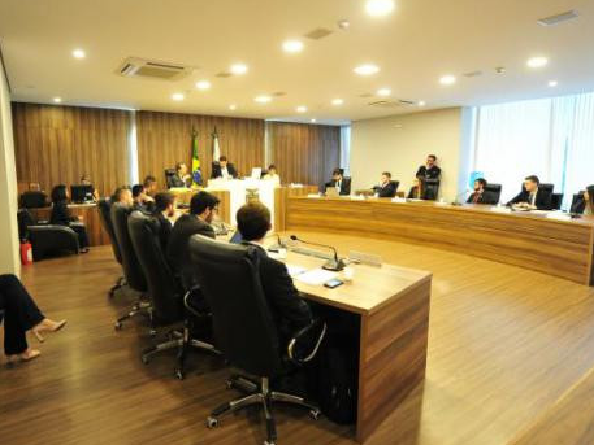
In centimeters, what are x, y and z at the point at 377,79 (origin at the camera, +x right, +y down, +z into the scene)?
(124, -226, 595)

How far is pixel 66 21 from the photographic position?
10.6ft

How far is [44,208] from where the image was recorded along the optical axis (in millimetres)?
6485

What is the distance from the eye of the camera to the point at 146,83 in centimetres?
586

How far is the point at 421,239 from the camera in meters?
6.99

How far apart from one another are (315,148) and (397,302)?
10942 mm

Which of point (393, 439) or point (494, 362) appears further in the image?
point (494, 362)

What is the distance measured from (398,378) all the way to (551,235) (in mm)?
3996

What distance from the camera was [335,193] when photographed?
816 centimetres

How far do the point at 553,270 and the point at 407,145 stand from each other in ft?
19.3

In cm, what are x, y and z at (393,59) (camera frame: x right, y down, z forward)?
(119, -207, 477)

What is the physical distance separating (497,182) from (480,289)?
18.7ft

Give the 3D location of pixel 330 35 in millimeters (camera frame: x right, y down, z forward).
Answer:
(334, -1918, 3811)

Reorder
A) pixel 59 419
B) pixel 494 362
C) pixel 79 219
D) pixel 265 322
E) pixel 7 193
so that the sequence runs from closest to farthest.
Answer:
pixel 265 322
pixel 59 419
pixel 494 362
pixel 7 193
pixel 79 219

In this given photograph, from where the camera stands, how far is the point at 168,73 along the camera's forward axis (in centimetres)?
511

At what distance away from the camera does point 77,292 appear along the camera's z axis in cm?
429

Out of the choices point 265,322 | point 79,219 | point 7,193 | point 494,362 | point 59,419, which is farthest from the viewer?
point 79,219

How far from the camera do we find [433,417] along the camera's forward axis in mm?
2353

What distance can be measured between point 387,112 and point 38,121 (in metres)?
8.33

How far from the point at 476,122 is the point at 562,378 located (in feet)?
26.7

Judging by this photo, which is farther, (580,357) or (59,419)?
(580,357)

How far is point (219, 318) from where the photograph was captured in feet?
6.66
